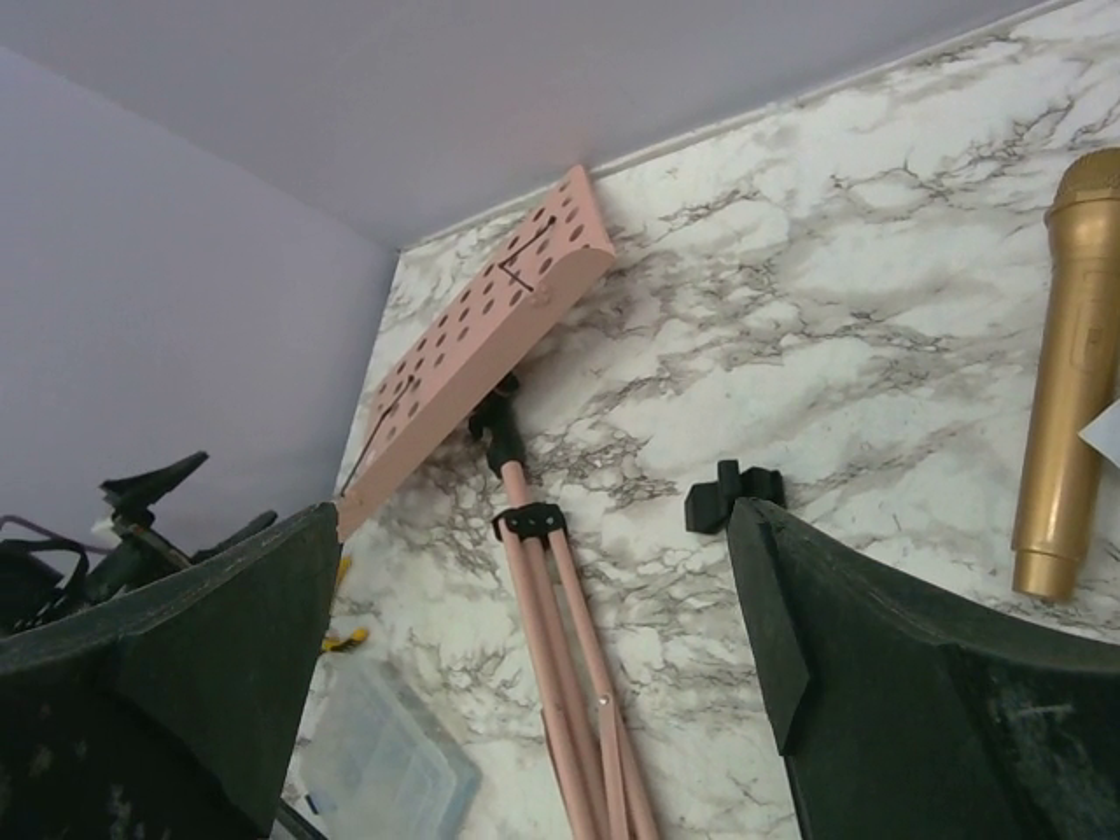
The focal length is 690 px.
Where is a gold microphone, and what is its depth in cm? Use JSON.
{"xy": [1082, 219], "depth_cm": 34.9}
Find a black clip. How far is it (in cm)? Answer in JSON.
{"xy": [531, 520], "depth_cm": 57.6}
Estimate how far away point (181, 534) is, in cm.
81.9
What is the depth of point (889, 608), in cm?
8.4
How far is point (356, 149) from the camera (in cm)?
79.3
